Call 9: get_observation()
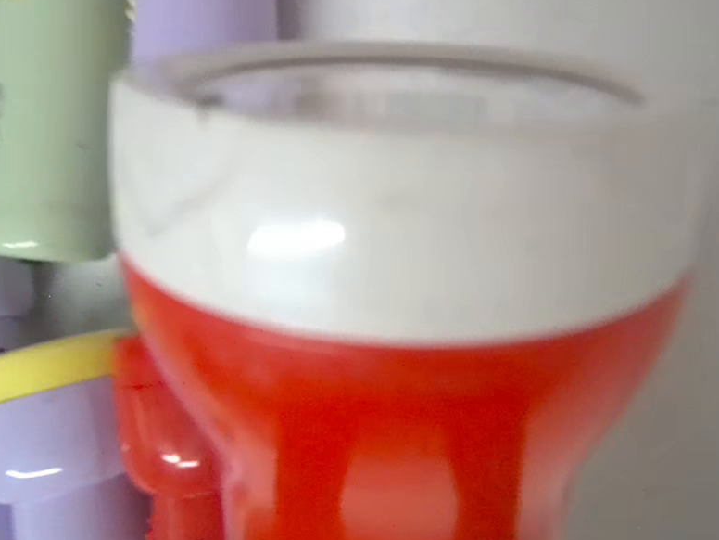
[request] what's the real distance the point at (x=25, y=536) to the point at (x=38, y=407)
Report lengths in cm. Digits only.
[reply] 3.1
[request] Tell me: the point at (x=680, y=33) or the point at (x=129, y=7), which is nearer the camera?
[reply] point at (x=680, y=33)
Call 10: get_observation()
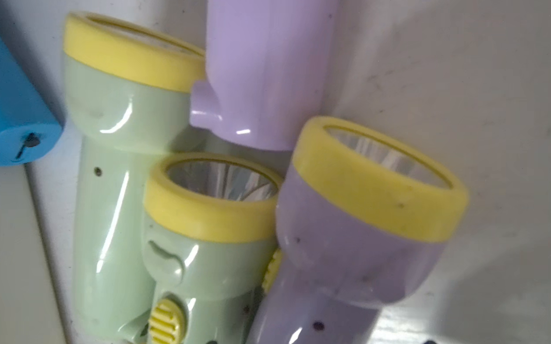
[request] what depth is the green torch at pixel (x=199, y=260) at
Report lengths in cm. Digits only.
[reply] 8.7
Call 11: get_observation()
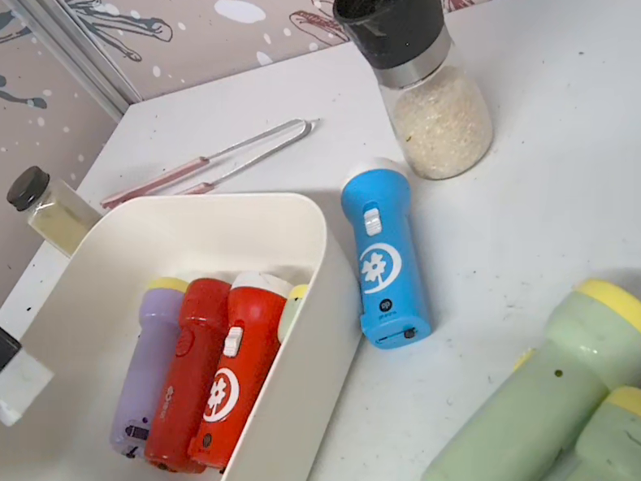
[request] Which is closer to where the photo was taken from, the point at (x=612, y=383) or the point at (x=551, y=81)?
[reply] point at (x=612, y=383)
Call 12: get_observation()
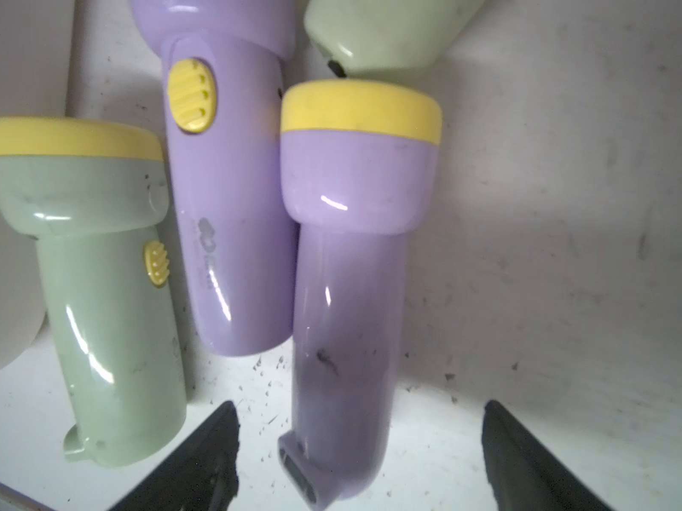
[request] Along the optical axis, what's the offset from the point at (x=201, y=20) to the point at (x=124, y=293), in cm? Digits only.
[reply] 3.5
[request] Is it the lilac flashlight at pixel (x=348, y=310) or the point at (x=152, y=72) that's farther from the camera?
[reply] point at (x=152, y=72)
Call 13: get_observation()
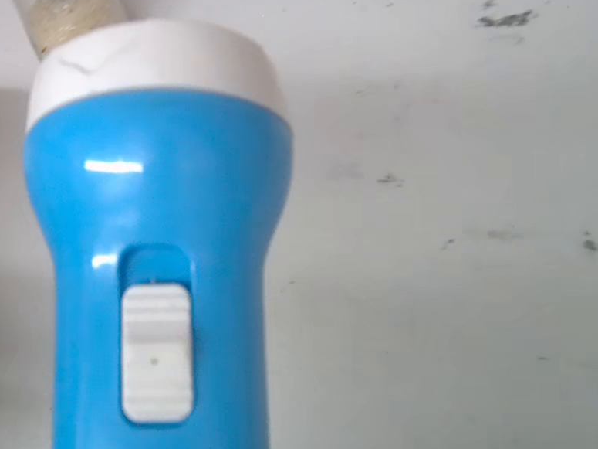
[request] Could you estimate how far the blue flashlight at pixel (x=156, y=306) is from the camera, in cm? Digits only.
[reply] 6.8
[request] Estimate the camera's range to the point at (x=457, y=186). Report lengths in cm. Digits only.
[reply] 27.9
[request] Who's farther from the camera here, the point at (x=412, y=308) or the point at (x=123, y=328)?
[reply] point at (x=412, y=308)
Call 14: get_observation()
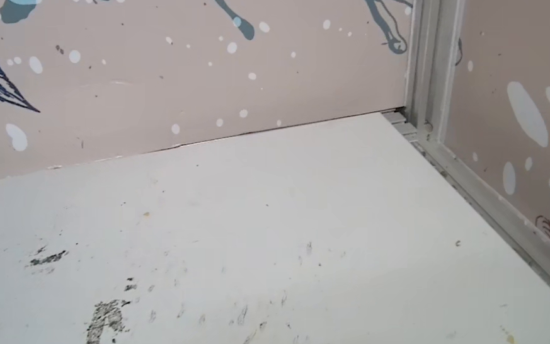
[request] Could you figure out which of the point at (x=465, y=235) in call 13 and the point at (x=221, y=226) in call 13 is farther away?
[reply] point at (x=465, y=235) in call 13
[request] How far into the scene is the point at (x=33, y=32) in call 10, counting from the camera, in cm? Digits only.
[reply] 18.6
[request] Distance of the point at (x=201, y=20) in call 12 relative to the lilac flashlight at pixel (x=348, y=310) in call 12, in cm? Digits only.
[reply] 8.0
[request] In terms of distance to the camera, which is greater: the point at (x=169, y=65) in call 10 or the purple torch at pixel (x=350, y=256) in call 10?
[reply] point at (x=169, y=65) in call 10
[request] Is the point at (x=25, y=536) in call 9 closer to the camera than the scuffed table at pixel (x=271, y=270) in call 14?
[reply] yes
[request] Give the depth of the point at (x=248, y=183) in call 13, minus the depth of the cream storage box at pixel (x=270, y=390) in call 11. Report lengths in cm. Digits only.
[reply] -18.4
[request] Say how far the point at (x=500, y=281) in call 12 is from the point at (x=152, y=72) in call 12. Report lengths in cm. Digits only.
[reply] 16.0
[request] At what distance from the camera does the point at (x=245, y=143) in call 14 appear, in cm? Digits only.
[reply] 45.7
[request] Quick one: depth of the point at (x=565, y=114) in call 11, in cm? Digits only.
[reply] 37.5
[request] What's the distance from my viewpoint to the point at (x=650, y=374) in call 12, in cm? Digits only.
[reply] 9.8
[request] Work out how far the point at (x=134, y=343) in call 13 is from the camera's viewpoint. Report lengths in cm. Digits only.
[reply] 6.6
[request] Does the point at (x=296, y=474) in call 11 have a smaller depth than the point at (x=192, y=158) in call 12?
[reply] no
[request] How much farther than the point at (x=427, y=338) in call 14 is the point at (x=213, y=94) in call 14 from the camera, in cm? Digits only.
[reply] 24.8
